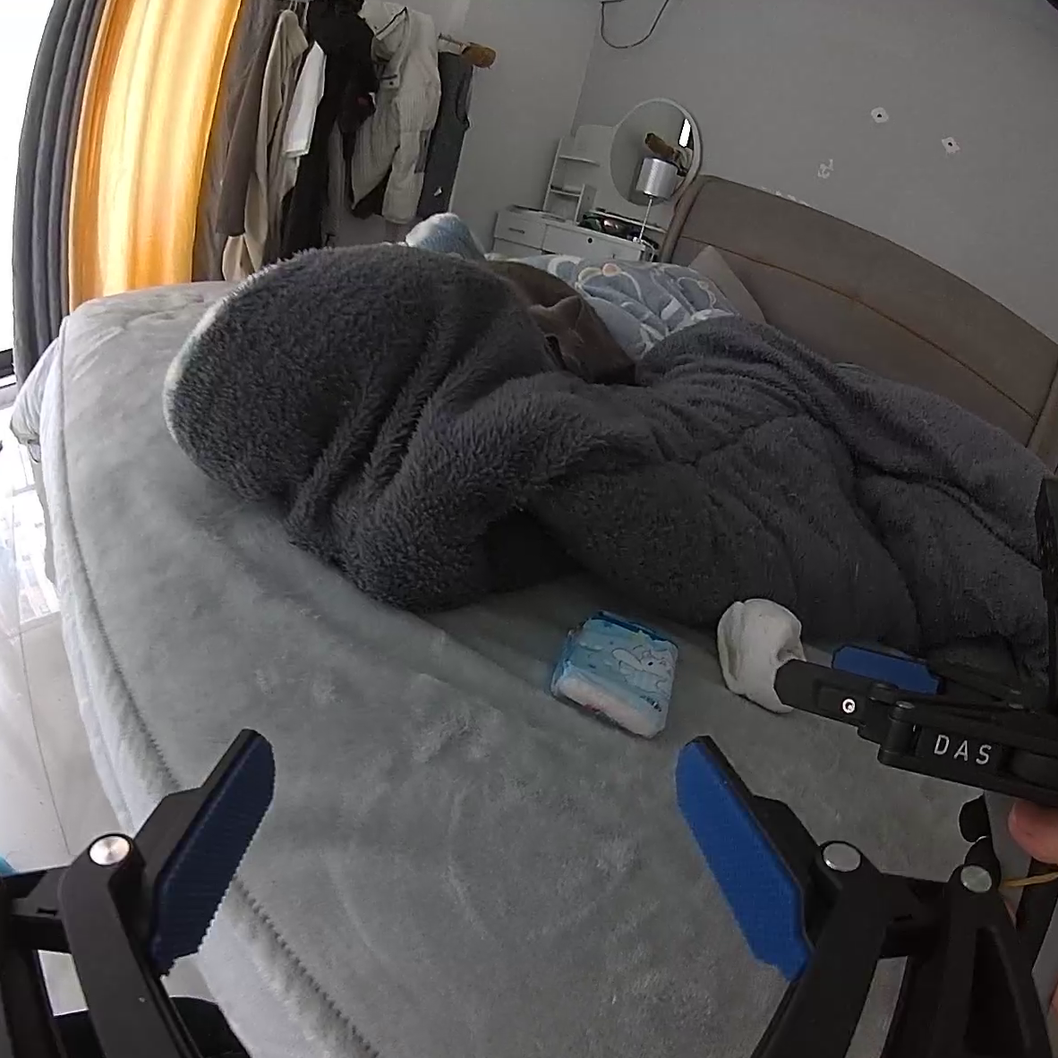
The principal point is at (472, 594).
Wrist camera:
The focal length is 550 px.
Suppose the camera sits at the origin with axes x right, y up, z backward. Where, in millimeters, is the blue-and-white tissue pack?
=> (75, -39, -275)
